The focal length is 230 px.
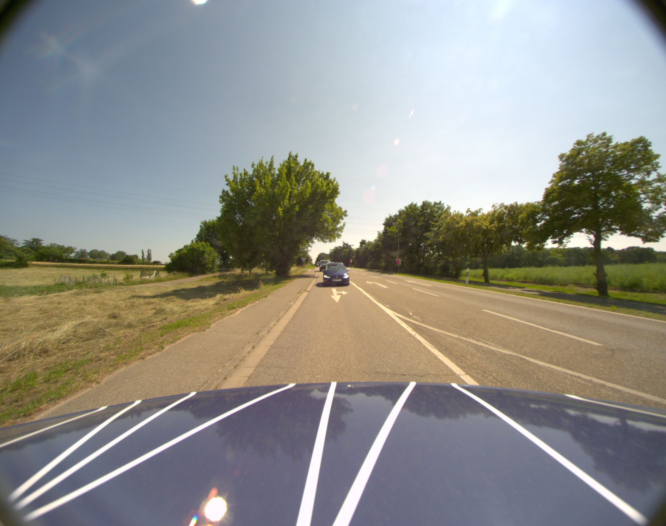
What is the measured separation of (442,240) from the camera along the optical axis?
25.6 meters

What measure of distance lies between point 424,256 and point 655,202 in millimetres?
23730

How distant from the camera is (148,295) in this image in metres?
22.0

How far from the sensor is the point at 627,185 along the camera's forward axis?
475 inches

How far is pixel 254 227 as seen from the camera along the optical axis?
72.2 feet

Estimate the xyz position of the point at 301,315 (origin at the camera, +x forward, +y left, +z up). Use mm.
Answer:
(7564, 1080, -1620)

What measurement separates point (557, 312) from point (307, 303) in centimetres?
831

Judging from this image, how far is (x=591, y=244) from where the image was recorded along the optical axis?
41.3 feet

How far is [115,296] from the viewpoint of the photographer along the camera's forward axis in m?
21.0

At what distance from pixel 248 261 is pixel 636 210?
1170 inches

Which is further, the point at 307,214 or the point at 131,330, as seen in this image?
the point at 307,214

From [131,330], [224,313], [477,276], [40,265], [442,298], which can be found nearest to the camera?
[131,330]

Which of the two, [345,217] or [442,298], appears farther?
[345,217]

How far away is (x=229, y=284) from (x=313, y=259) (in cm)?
3876

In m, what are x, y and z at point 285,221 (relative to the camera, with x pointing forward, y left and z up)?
(24.19, 5.00, 4.60)

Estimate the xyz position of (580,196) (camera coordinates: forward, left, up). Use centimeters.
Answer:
(1163, -1222, 345)

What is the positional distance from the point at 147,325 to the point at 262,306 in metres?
3.47

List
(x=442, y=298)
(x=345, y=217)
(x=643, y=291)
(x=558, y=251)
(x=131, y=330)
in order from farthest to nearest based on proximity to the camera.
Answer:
1. (x=345, y=217)
2. (x=643, y=291)
3. (x=558, y=251)
4. (x=442, y=298)
5. (x=131, y=330)

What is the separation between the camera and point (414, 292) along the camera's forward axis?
40.4 ft

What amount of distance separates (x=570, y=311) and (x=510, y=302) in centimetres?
175

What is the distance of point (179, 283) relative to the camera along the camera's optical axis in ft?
105

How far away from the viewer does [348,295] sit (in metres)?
11.9

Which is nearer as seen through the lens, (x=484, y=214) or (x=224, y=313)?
(x=224, y=313)
